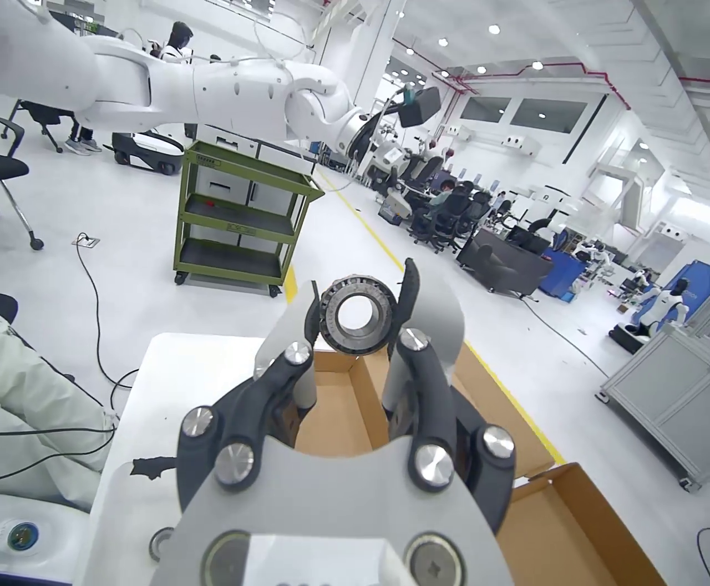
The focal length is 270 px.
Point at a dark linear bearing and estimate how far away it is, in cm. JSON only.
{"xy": [368, 338], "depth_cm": 11.8}
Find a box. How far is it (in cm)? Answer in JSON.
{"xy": [561, 534], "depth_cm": 30.4}
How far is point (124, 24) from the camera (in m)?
4.223
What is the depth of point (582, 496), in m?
0.306
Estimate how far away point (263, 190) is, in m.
1.678
